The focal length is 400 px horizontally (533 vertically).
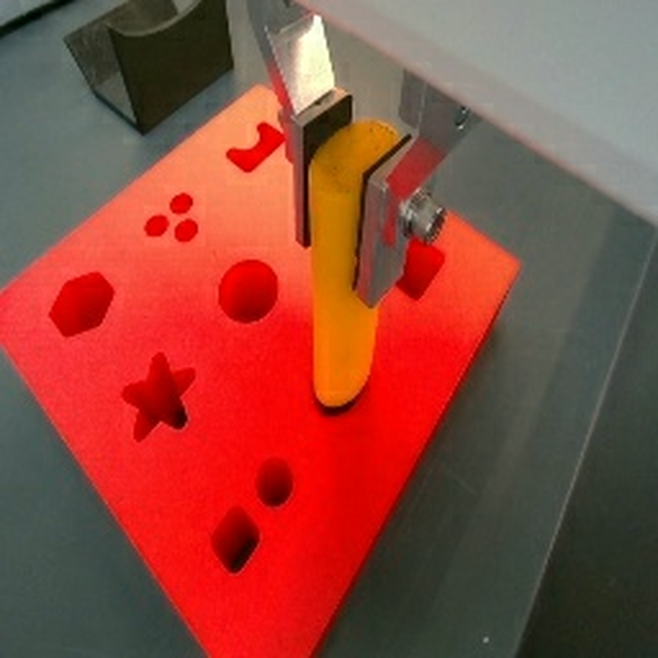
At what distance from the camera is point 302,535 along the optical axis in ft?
0.580

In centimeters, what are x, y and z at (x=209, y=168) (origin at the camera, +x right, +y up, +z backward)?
(-7.8, 8.6, -28.1)

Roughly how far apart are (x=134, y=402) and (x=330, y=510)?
0.366 feet

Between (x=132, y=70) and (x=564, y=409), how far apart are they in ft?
1.278

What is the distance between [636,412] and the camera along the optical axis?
230 mm

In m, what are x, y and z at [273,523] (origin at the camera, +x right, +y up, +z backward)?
(-0.021, -0.064, -0.179)

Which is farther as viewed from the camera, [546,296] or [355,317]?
[546,296]

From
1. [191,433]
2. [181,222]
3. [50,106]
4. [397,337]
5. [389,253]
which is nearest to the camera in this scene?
[389,253]

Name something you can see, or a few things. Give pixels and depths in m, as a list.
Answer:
- star (160, 394): 0.221 m
- red block (386, 517): 0.187 m
- hexagon (83, 307): 0.248 m

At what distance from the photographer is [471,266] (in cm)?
24.5

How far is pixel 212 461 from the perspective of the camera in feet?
0.625

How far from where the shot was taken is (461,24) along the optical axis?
67 mm

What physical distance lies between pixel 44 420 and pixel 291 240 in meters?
0.178

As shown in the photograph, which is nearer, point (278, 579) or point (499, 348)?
point (278, 579)

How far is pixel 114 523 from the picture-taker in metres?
0.225

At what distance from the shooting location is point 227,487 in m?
0.185

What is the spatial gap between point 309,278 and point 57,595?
185mm

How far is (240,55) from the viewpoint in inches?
17.22
